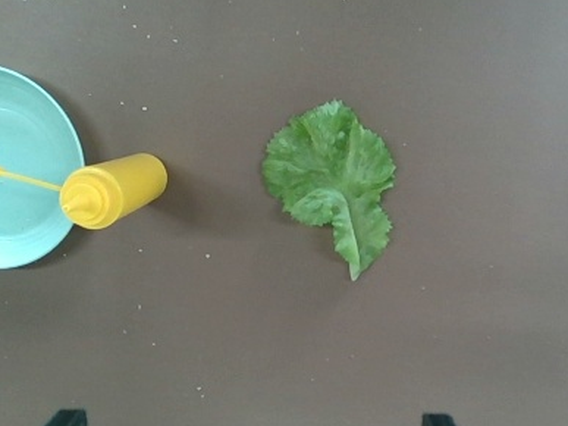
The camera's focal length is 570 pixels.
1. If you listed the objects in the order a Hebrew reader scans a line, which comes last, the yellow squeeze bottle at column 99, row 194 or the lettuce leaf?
The yellow squeeze bottle
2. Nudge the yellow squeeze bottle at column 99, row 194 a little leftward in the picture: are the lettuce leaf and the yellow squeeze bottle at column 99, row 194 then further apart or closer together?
Further apart
